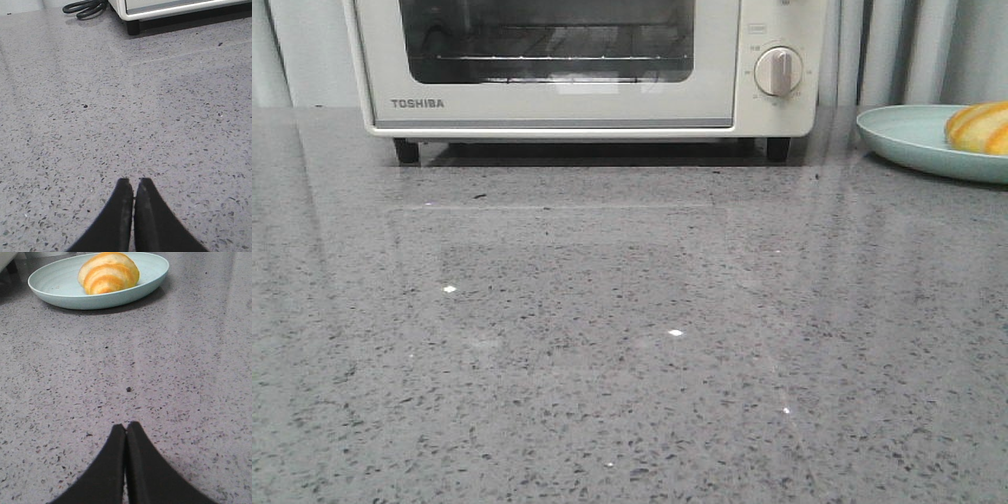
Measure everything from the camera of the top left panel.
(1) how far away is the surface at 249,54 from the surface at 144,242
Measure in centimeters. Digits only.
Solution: 28.4
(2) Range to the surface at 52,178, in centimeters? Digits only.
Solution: 19.6
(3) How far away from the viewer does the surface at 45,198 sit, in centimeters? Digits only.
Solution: 18.3
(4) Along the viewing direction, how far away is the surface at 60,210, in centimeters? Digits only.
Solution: 17.4
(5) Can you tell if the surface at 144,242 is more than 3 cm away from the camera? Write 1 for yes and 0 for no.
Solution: 1
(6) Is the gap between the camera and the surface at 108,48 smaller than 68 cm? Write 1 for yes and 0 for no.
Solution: 1
